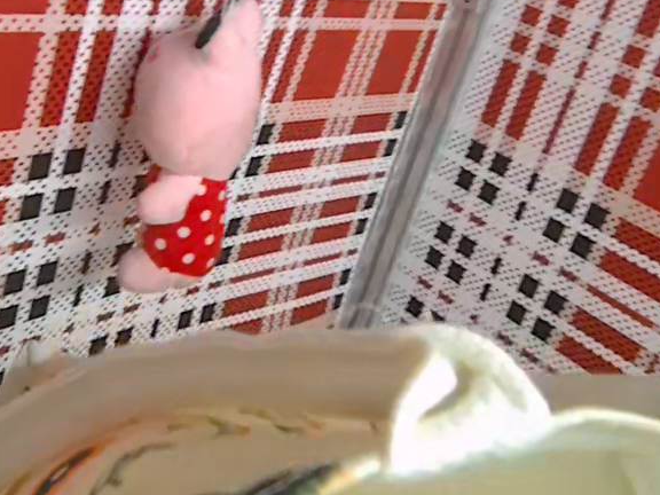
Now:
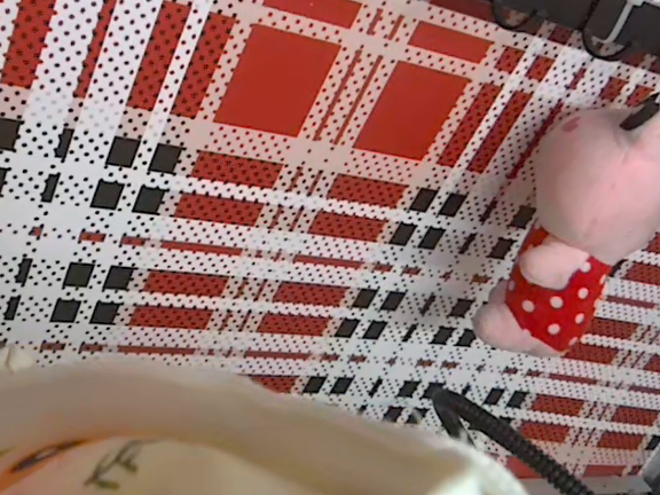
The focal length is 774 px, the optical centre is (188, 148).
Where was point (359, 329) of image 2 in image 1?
[21, 313]
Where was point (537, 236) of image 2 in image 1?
[151, 174]
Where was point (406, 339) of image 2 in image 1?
[77, 303]
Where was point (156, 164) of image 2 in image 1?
out of view
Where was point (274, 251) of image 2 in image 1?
out of view
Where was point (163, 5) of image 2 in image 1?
out of view
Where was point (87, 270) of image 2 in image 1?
out of view
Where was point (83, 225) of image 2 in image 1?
out of view
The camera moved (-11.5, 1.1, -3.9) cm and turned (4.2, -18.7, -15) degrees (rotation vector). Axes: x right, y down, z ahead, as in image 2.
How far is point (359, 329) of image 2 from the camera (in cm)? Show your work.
Same point in image 1: (21, 313)
Lens distortion: small, but non-square pixels can throw off triangulation
Depth by eye ≈ 68.1 cm
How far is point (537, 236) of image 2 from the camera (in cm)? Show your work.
Same point in image 1: (151, 174)
Lens distortion: small
With the camera's turn undone = (151, 174) rotated by (-4.2, 18.7, 15) degrees = (393, 256)
Disparity in x = 393 − 537 = -144 px
Pixels from centre = 393 − 188 = 205 px
Depth = (focal length × move right − pixels from centre × move ahead) ÷ disparity = (774 × (-11.5) − 205 × (-3.9)) ÷ (-144) = (-8901 − (-799.5)) ÷ (-144) = -8101.5 ÷ (-144) = 56.3 cm
